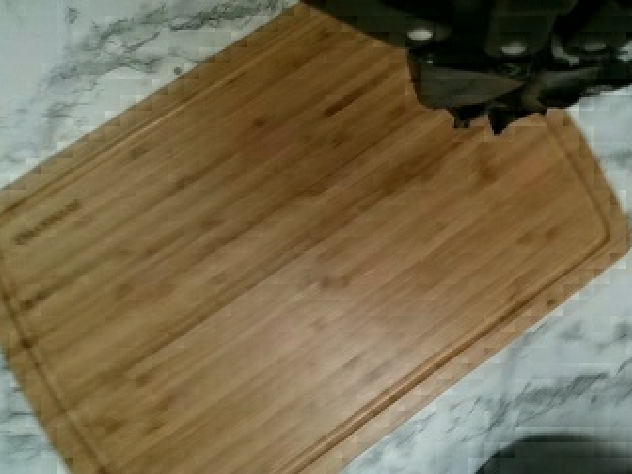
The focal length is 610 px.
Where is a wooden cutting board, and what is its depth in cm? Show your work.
Location: (279, 251)
Opposite edges: (185, 77), (399, 421)
Size in the image = sqrt((399 - 185)**2 + (421 - 77)**2) = 405 px
True size ~ 29.2 cm
Distance from the camera = focal length * true size / size in the image = 610 * 29.2 / 405 = 44.0 cm
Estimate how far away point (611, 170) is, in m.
0.475
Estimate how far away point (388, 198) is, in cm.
44.3
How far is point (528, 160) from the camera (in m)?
0.454
